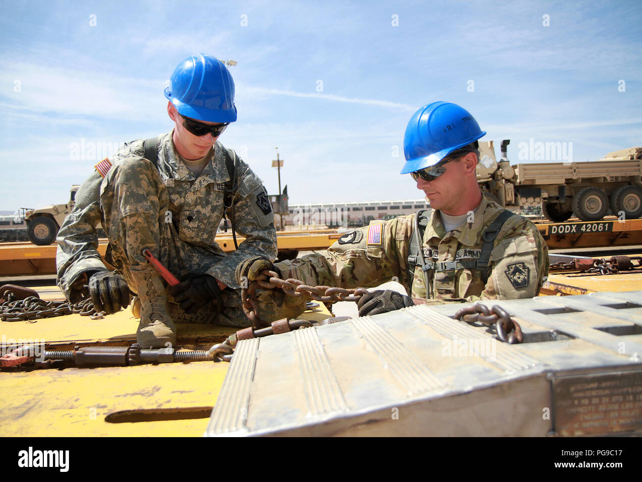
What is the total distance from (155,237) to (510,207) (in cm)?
1271

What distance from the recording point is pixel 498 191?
12376 millimetres

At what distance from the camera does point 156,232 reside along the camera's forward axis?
258 cm

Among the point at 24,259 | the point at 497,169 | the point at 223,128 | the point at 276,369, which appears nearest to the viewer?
the point at 276,369

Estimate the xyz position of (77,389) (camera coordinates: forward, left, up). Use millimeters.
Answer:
(1548, 865, -528)

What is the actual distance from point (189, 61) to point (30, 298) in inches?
84.1

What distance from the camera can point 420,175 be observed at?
223 centimetres

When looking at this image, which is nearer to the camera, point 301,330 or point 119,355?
point 301,330

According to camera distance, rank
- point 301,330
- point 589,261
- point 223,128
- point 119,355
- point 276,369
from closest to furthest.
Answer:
point 276,369 < point 301,330 < point 119,355 < point 223,128 < point 589,261

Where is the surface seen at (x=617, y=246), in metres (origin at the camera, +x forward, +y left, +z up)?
(9.42, -6.39, -0.13)

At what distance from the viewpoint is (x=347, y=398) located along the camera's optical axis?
0.87m

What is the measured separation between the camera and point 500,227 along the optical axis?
2.12 m

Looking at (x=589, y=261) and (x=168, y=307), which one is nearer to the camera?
(x=168, y=307)

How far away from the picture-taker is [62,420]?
1300mm

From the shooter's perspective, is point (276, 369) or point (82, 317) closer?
point (276, 369)

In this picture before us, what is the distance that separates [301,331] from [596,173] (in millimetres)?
13023

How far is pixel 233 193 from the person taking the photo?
9.75 feet

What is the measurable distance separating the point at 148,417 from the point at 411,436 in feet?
2.84

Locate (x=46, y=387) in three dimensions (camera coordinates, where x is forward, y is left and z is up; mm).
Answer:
(1576, 994, -531)

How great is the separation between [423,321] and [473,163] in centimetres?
129

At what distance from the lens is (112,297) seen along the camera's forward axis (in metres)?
2.22

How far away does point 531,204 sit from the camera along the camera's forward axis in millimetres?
12479

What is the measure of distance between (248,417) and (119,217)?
6.29 feet
